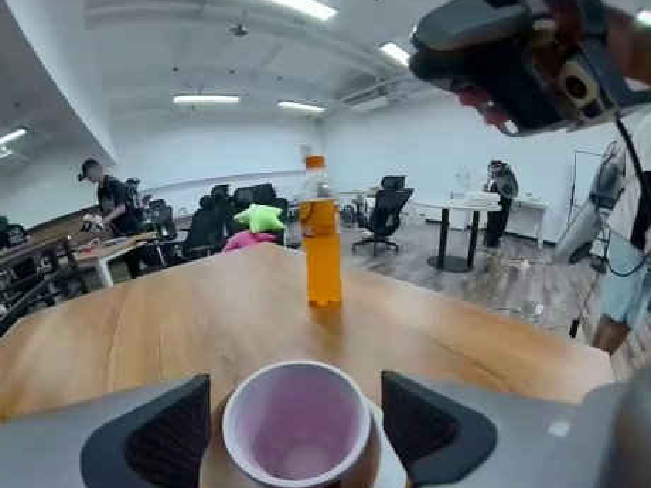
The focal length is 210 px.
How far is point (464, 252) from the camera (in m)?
2.750
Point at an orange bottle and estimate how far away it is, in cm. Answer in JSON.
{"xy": [316, 200], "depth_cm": 30.4}
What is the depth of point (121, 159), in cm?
356.9
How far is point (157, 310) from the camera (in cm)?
40.2
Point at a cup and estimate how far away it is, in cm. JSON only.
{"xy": [313, 436], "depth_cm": 15.1}
